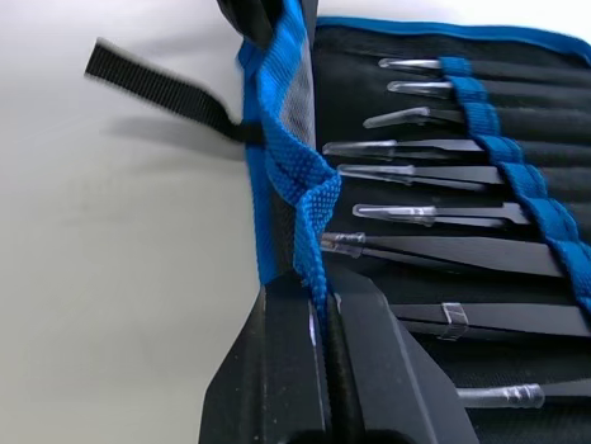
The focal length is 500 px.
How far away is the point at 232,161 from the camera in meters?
0.181

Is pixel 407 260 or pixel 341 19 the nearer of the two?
pixel 407 260

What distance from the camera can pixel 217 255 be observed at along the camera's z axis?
0.150 metres

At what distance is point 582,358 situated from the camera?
13.6 cm

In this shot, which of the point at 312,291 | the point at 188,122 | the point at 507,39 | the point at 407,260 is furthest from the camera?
the point at 507,39

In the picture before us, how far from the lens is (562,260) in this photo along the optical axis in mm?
156

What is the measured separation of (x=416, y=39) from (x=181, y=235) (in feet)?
0.517

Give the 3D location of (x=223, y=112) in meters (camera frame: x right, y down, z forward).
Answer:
(-0.028, -0.042, 0.195)

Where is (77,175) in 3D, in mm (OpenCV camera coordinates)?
(-76, -16, 170)

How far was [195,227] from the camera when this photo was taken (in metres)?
0.158

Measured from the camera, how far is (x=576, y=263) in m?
0.154

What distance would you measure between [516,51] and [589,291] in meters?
0.143

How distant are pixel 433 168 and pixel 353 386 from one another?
13.3 centimetres

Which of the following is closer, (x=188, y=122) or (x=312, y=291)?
(x=312, y=291)

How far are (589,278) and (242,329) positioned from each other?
124mm

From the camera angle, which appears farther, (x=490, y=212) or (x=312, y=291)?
(x=490, y=212)

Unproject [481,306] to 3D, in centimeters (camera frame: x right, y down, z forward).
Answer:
(5.2, 2.4, 14.1)

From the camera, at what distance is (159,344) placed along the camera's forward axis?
0.418 feet

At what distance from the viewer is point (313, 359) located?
0.065 m

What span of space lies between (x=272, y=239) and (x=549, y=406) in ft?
0.279

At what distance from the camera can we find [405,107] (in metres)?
0.207

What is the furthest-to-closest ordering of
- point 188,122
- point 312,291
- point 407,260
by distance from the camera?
point 188,122
point 407,260
point 312,291
